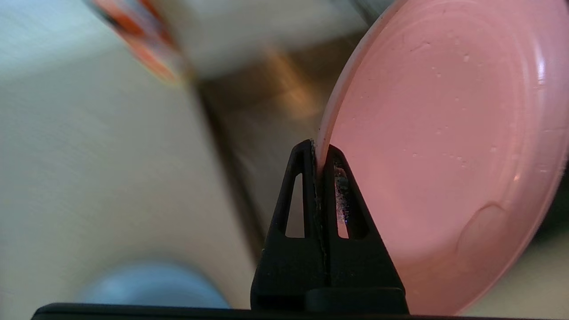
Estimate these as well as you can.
[INFO] real distance the point at [54, 246] to the point at [6, 141]: 15.9 centimeters
[INFO] depth at the point at [246, 234]: 35.4 centimeters
[INFO] the point at [262, 74] distance to camera: 46.1 centimeters
[INFO] farther of the point at [216, 261] and the point at [150, 85]: the point at [150, 85]
[INFO] the point at [262, 74] ↔ the point at [216, 261] distance: 28.8 centimeters
[INFO] camera depth of the point at [145, 138]: 38.1 centimeters
[INFO] measured distance the point at [145, 138] to the point at [246, 234]: 18.4 centimeters
[INFO] the point at [6, 141] depth value: 37.4 centimeters
